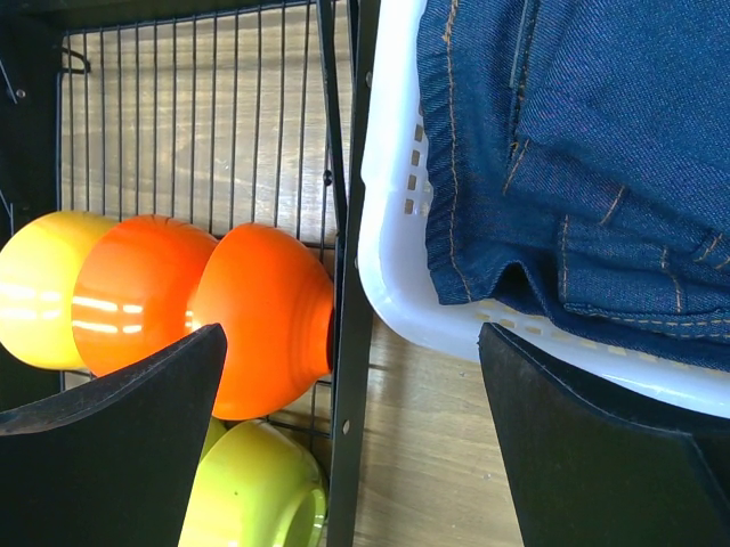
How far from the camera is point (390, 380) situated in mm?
301

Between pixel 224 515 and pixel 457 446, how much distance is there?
146mm

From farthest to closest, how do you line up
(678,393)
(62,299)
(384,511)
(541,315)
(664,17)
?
1. (384,511)
2. (62,299)
3. (541,315)
4. (678,393)
5. (664,17)

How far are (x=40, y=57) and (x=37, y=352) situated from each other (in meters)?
0.234

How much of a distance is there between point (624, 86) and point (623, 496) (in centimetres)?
11.7

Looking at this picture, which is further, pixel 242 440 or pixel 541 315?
pixel 242 440

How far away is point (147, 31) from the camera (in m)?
0.338

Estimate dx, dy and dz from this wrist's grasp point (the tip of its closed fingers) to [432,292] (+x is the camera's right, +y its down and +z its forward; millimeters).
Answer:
(34, -13, 43)

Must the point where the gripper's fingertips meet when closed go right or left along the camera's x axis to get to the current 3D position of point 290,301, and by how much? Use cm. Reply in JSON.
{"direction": "left", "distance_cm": 3.2}

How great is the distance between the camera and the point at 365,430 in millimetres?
312

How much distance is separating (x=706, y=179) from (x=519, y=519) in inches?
4.29

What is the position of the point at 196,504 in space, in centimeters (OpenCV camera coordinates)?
(-9.1, 12.1, 23.5)

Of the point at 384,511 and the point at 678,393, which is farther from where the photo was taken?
the point at 384,511

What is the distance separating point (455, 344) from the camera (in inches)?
6.95

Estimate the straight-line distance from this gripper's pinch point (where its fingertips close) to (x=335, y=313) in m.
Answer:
0.085

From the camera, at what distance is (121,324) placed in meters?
0.238

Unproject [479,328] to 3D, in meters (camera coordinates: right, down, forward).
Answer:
(0.044, 0.021, 0.177)

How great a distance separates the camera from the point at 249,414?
0.764ft

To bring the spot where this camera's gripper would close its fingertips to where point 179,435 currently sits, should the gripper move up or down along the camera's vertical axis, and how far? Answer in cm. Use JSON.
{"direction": "down", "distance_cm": 2.1}

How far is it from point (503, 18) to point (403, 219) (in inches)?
3.26

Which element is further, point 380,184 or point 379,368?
point 379,368

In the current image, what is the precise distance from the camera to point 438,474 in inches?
11.64

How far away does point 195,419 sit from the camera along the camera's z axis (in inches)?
4.86

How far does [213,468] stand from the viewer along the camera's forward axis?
0.247 metres

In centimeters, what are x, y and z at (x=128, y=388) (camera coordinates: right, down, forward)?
(-4.9, 2.3, 9.1)

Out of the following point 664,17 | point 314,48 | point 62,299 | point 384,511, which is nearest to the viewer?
point 664,17

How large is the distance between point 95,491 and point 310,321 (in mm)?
150
